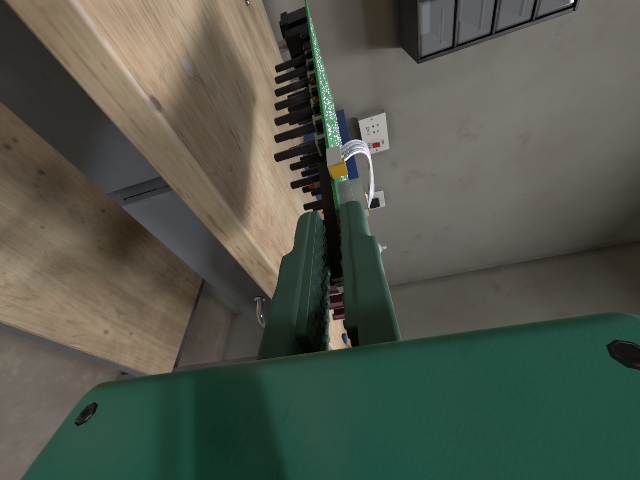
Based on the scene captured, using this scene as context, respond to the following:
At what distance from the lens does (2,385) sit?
676mm

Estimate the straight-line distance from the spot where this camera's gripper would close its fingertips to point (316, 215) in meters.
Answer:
0.026

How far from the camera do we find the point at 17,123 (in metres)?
0.625

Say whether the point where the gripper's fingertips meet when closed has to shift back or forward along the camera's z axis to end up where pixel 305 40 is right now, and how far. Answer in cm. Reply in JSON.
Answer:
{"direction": "forward", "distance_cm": 10.5}

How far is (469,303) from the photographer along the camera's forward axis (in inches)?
52.01

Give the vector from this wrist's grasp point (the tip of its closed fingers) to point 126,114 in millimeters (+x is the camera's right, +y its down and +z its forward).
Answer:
(-145, -72, 39)

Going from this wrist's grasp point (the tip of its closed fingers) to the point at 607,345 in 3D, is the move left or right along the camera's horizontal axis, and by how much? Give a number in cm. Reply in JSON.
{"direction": "right", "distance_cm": 3.2}

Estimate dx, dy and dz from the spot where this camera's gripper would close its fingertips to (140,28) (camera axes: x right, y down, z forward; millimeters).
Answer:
(-136, -134, 40)

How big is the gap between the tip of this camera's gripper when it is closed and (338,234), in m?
0.023

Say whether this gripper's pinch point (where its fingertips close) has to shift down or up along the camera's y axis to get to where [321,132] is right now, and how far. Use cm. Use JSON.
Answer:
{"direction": "up", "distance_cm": 5.3}

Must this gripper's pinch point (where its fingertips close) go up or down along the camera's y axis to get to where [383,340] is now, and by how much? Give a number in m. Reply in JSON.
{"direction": "down", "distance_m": 0.041}

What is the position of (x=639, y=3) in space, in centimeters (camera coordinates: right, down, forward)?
(76.5, -56.6, 62.1)

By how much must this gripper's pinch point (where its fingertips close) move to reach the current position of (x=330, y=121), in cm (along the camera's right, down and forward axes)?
(0.0, -7.8, 6.3)

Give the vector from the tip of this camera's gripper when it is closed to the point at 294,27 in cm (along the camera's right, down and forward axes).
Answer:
(-3.3, -19.0, 10.8)

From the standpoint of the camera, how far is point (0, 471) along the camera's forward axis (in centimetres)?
64.2

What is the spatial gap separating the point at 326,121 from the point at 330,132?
0.010 metres

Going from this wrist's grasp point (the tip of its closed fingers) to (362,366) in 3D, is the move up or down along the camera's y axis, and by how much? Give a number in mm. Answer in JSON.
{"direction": "down", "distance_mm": 39}

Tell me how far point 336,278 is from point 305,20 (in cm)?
27.0

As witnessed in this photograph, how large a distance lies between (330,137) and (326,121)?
0.010 m

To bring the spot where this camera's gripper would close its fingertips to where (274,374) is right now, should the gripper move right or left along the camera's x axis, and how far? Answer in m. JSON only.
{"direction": "left", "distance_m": 0.016}
